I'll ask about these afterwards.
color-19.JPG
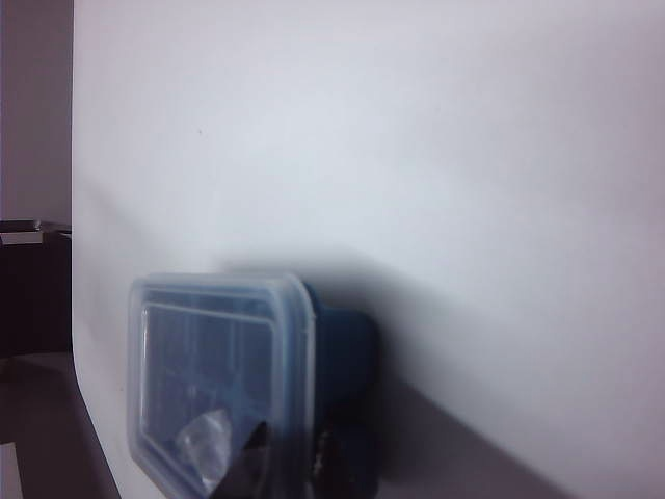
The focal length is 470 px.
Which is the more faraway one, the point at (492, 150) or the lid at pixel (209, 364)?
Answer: the lid at pixel (209, 364)
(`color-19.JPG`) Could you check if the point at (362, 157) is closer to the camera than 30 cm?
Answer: yep
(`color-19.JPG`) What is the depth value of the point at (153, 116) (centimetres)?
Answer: around 27.2 cm
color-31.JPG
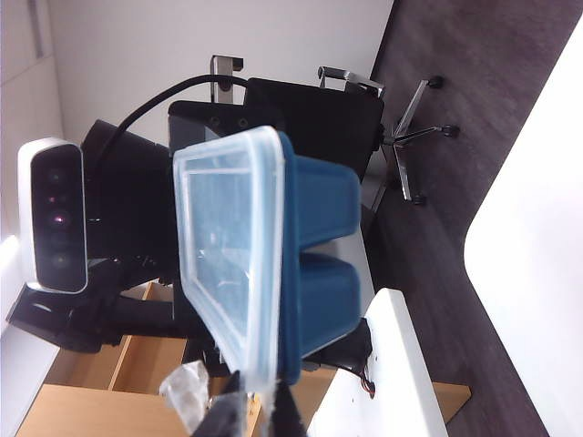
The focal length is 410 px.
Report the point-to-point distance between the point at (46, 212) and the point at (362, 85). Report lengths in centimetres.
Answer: around 227.8 cm
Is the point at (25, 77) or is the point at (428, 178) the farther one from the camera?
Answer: the point at (25, 77)
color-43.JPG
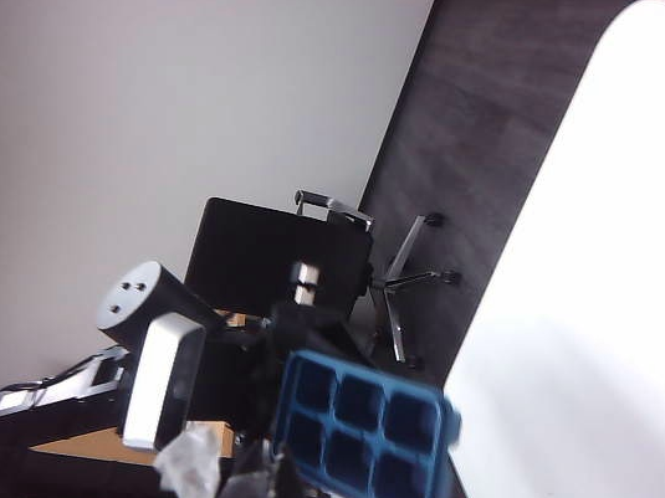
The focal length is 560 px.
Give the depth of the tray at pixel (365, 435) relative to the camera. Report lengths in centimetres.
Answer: around 29.6 cm
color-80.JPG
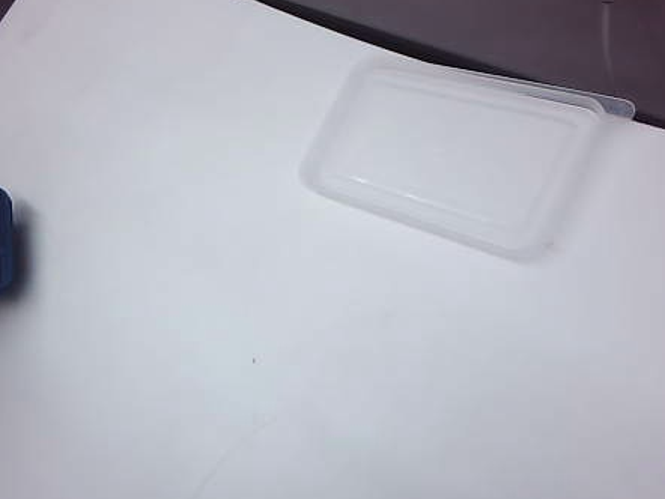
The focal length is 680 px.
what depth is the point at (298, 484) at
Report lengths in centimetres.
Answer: around 26.0 cm
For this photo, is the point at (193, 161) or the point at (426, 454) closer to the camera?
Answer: the point at (426, 454)
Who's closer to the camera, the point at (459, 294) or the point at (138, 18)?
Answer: the point at (459, 294)
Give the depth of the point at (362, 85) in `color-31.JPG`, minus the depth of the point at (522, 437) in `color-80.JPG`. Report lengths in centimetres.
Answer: 205.4 cm
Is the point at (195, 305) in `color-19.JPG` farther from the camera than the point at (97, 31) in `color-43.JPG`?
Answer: nope
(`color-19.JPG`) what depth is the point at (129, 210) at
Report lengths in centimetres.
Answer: around 32.0 cm
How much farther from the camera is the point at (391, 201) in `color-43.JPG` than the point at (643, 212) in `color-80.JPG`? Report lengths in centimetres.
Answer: 301.2 cm
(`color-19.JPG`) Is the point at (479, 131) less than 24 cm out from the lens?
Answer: yep
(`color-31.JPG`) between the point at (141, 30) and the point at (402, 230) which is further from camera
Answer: the point at (141, 30)
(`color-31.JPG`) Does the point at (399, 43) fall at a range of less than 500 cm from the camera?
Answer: yep
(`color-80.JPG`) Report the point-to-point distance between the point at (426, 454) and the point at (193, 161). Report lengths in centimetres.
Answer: around 18.9 cm
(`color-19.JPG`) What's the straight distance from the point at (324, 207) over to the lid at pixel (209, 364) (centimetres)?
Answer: around 5.9 cm
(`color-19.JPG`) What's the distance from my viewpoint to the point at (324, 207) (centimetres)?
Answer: around 14.9 cm
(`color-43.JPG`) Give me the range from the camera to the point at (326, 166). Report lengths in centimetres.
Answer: around 361.4 cm
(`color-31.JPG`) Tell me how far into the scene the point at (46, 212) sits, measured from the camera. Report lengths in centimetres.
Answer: around 18.3 cm
